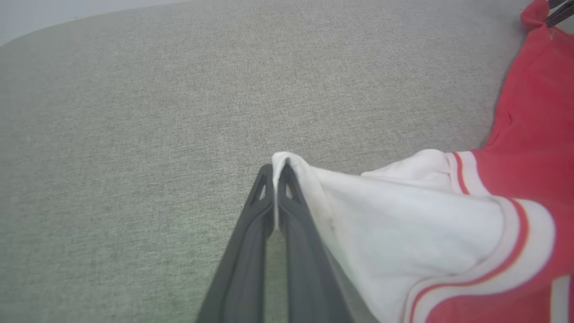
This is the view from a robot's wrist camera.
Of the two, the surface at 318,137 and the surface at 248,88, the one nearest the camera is the surface at 318,137.
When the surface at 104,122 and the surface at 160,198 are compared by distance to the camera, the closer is the surface at 160,198.
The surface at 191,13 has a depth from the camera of 275 mm.
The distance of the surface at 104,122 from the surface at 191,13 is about 189 mm.
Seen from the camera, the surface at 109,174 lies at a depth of 144 mm.
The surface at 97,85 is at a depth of 194 mm.
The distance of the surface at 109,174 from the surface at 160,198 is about 44 mm.
